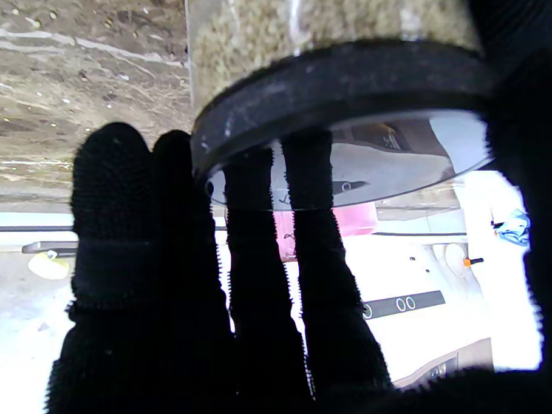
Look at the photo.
Which one is less deep in the scene, pixel column 460, row 356 or pixel column 40, row 237?
Pixel column 40, row 237
Of pixel column 470, row 294 and pixel column 138, row 222, is the latter farther from the camera? Answer yes or no.
No
How far does pixel column 470, row 294 sit from pixel column 428, row 53?
41.7 inches
How much distance lies between pixel column 138, row 222 and pixel column 486, row 338, point to point?
42.1 inches
Check if pixel column 370, row 356 is closer to camera than pixel column 428, row 53. Answer yes or no.
No
What's the depth to pixel column 486, row 338?
35.0 inches
How much is the distance from pixel column 370, row 356 to pixel column 460, row 356?
34.9 inches
